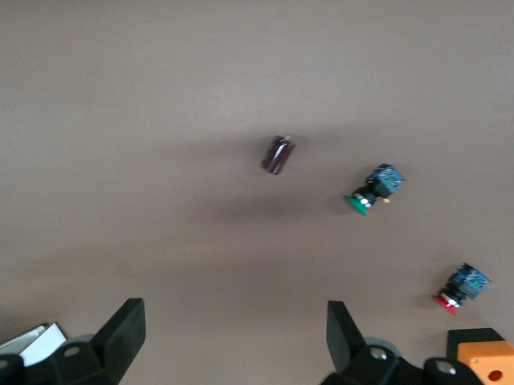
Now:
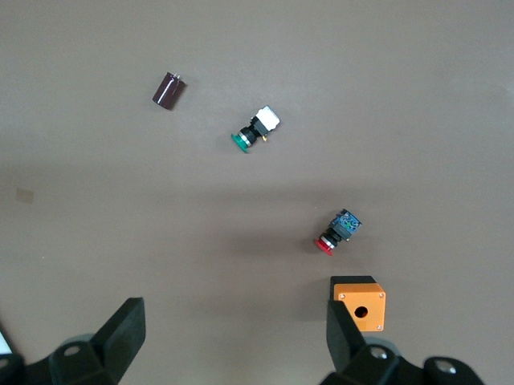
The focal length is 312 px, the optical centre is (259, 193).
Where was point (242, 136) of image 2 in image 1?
[363, 199]
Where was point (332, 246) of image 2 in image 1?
[456, 305]
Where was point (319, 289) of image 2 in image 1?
[435, 343]
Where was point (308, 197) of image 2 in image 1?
[427, 253]
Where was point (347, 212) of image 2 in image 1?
[472, 269]
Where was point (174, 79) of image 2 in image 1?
[284, 143]
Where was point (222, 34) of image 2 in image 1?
[335, 88]
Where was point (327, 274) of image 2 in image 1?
[444, 328]
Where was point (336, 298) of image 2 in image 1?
[464, 360]
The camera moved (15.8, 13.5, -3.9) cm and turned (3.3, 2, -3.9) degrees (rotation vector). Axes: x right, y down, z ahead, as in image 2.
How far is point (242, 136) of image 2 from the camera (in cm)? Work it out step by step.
Match in image 1: (363, 199)
Lens distortion: small
Corrected for the turn = (363, 199) rotated by (-3.3, -2, 3.9) degrees = (350, 223)
Shift in x = 350 - 242 = 108 px
Pixels from centre = 350 - 259 = 91 px
Depth = (focal length * move right - pixels from centre * move ahead) / shift = (312 * 15.8 - 91 * (-3.9)) / 108 = (4929.6 - (-354.9)) / 108 = 5284.5 / 108 = 48.9 cm
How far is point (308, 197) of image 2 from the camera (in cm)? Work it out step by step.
Match in image 1: (427, 253)
Lens distortion: small
Corrected for the turn = (427, 253) rotated by (-3.3, -2, 3.9) degrees = (410, 282)
Shift in x = 410 - 308 = 102 px
Pixels from centre = 410 - 259 = 151 px
Depth = (focal length * move right - pixels from centre * move ahead) / shift = (312 * 15.8 - 151 * (-3.9)) / 102 = (4929.6 - (-588.9)) / 102 = 5518.5 / 102 = 54.1 cm
